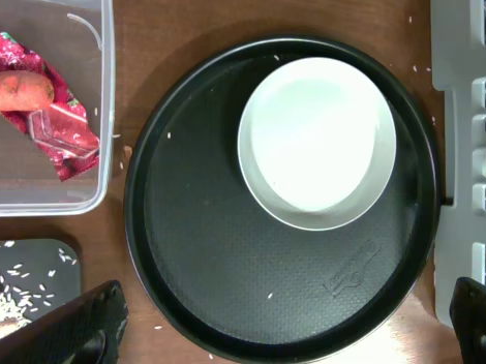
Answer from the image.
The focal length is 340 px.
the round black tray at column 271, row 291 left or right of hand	left
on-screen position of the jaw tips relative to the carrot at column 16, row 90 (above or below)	below
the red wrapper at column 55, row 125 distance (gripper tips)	29.7 cm
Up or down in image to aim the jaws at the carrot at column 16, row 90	up
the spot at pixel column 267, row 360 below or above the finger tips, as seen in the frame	below
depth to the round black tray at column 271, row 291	37.8 cm
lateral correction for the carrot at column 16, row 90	22.0 cm left
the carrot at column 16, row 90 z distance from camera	26.5 cm
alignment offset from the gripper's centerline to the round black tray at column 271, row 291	2.2 cm left / 20.8 cm down
